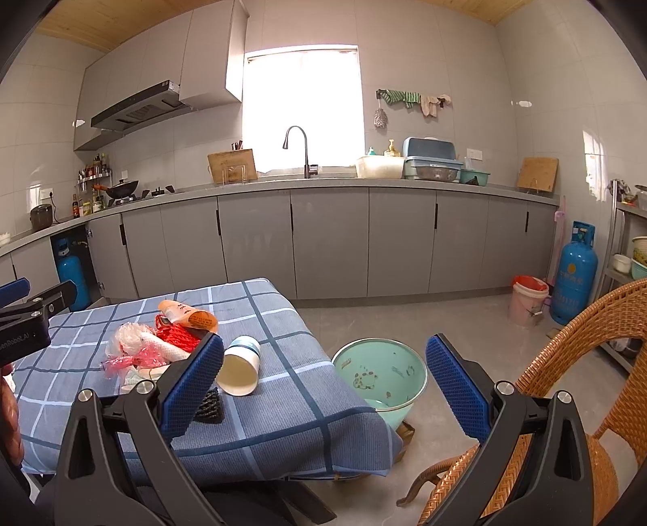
<question>I'd like the distance from the camera to pixel (350, 82). (in meters) Digits only.</question>
<answer>1.55</answer>
<question>Looking at this photo, what's the depth of pixel (529, 347), in meters? Digits only.</question>
<answer>0.96</answer>
<question>Estimate depth: pixel (213, 418). (in meters) Digits only.</question>
<answer>0.27</answer>
<question>Looking at this photo, what's the depth of pixel (473, 128), in meters? Digits only.</question>
<answer>1.63</answer>
<question>Which one is farther, camera-wise: pixel (353, 334) or pixel (155, 187)?</question>
<answer>pixel (155, 187)</answer>
<question>distance from camera to pixel (260, 171), in meters? Digits only.</question>
<answer>1.77</answer>
